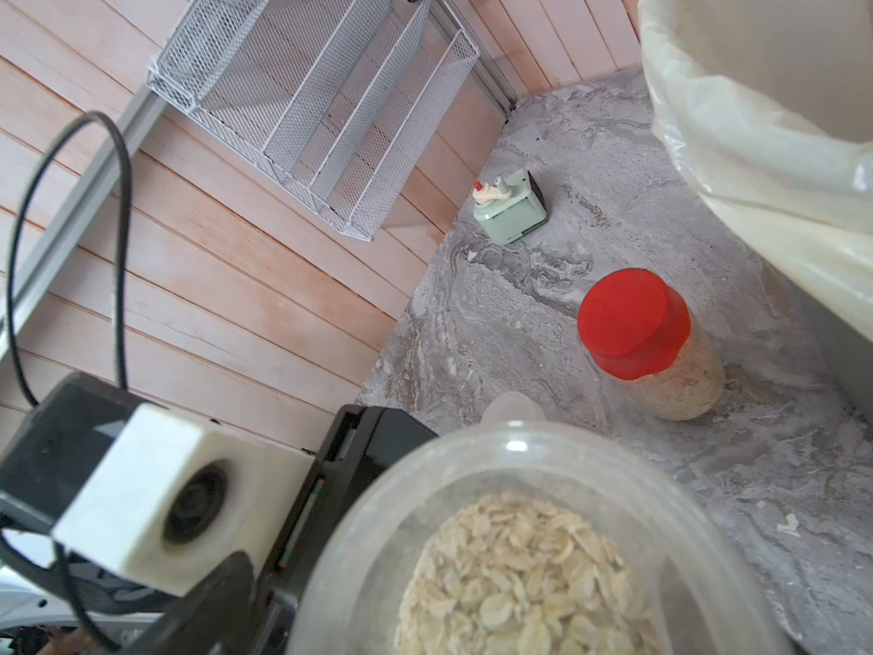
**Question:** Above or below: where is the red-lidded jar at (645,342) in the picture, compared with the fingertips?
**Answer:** In the picture, the red-lidded jar at (645,342) is above the fingertips.

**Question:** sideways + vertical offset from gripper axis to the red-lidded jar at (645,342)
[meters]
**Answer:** You'd move 0.112 m to the right and 0.039 m down.

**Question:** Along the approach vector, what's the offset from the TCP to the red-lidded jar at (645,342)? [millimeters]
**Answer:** Around 180 mm to go.

